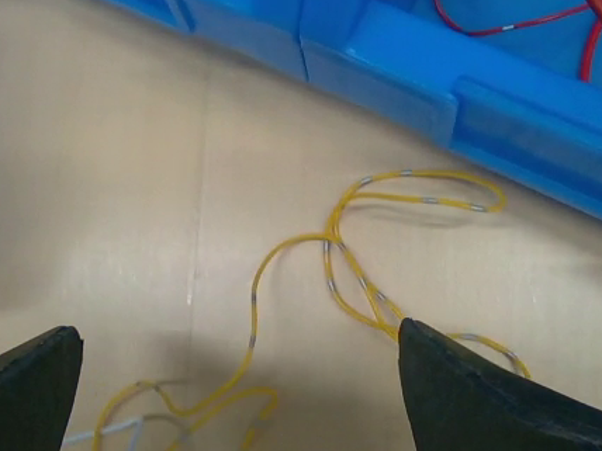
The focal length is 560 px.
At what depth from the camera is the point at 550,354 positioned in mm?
175

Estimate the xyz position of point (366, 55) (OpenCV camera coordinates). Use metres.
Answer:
(0.015, -0.041, 0.138)

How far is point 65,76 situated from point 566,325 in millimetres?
193

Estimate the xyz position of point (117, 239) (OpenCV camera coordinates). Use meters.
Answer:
(-0.065, 0.005, 0.194)

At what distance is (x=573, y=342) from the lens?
0.175 metres

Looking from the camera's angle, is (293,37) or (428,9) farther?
(428,9)

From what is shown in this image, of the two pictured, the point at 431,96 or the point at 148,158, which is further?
the point at 148,158

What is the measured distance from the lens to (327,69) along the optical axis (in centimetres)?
14.9

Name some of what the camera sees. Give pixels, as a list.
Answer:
- yellow cable (335, 256)

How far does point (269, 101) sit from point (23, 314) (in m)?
0.117

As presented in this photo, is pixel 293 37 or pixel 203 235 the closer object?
pixel 293 37

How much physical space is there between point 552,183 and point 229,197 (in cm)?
9.9

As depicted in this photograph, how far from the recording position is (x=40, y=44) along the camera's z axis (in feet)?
0.686

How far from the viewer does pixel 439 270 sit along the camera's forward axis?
7.16 inches

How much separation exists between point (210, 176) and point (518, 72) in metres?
0.103

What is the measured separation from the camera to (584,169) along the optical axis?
138 millimetres

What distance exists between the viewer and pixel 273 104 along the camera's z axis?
196 millimetres

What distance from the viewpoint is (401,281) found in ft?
0.598
